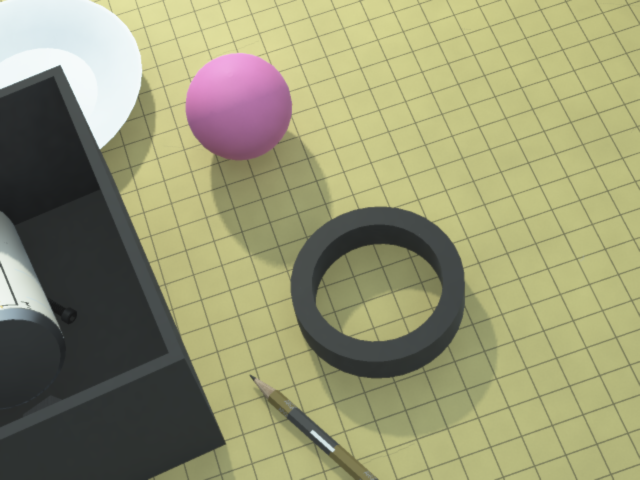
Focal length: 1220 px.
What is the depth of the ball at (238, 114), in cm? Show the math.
Actual size ~ 6.5 cm
Edge pixels: (238, 53), (238, 159)
Size in the image = 159 - 53 = 106 px
Depth = focal length * actual size / size in the image = 1220 * 6.5 / 106 = 74.8 cm
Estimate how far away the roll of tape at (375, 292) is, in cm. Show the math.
Actual size ~ 9.9 cm
Edge pixels: (294, 309), (463, 275)
Size in the image = sqrt((463 - 294)**2 + (309 - 275)**2) = 172 px
Depth = focal length * actual size / size in the image = 1220 * 9.9 / 172 = 70.2 cm
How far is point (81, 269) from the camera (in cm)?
75.5
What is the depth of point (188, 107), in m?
0.752
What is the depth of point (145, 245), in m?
0.762
